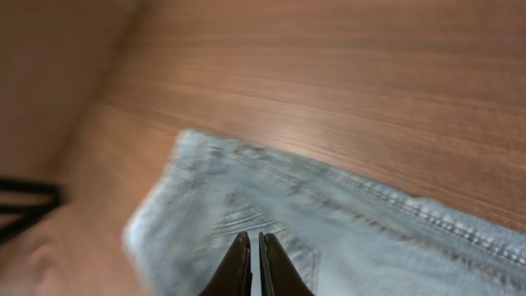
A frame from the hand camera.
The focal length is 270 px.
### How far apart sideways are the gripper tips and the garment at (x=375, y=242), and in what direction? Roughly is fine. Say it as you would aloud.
Ninety-two millimetres right.

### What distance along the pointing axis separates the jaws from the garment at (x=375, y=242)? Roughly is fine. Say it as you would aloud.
Ninety-three millimetres.

